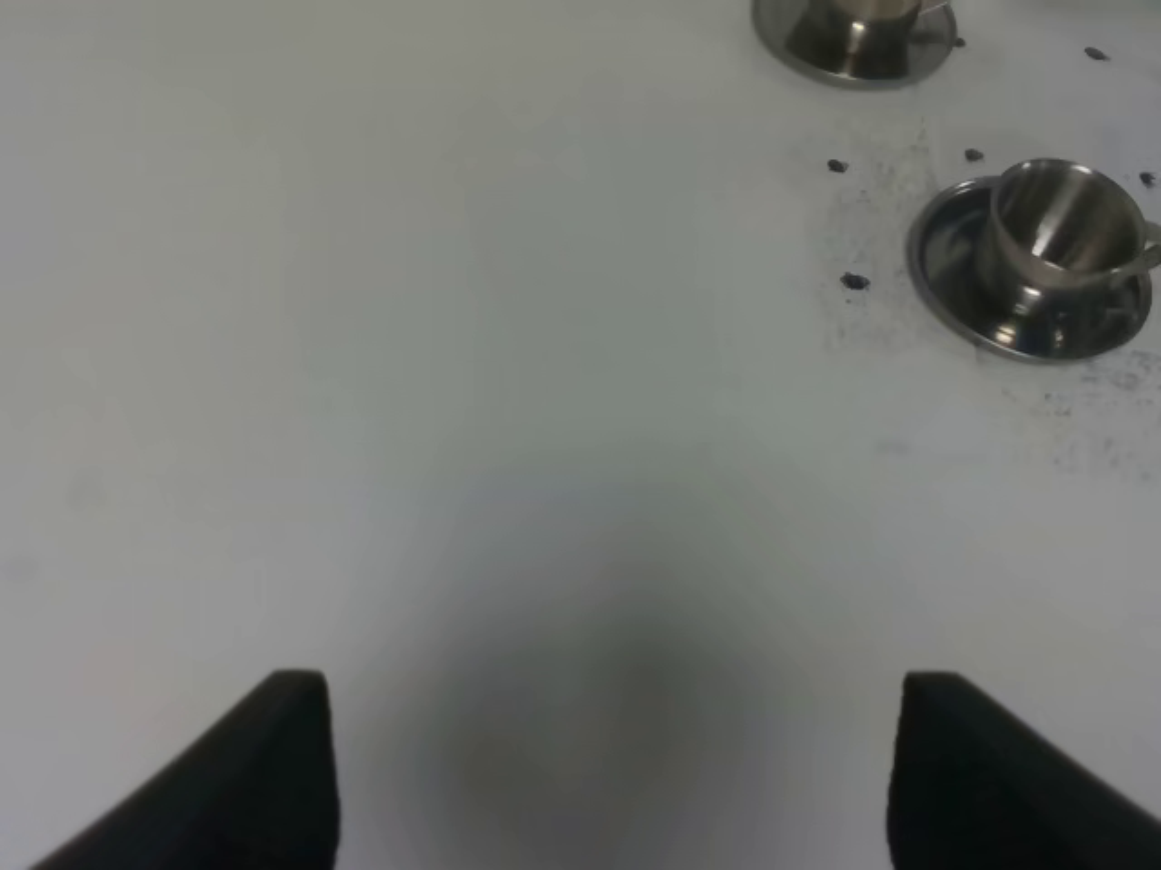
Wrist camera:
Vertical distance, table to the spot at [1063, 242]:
2.5 cm
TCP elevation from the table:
21.1 cm
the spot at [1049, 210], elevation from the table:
3.0 cm
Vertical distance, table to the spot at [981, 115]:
0.0 cm
